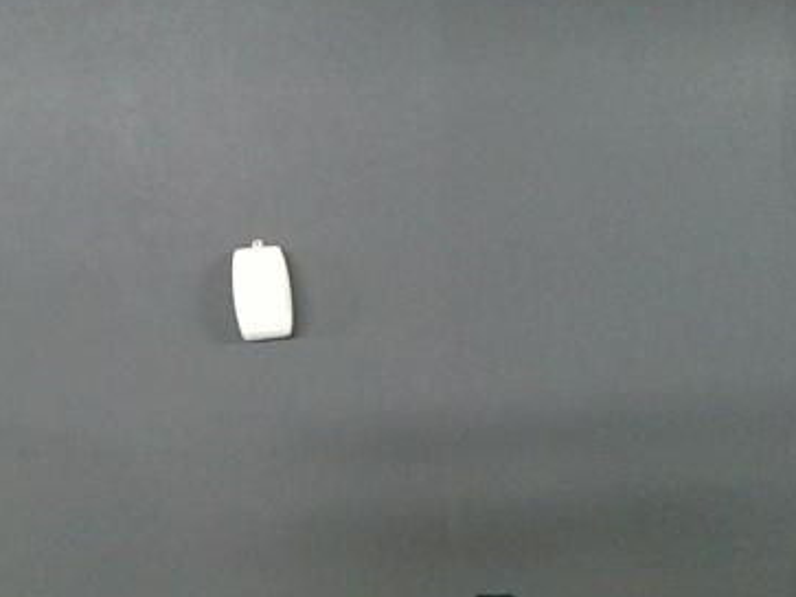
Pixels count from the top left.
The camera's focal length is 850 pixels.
Physically, the bun at (266, 290) is about 2.7 inches in length.
For the bun at (266, 290), the width is 1.6 inches.
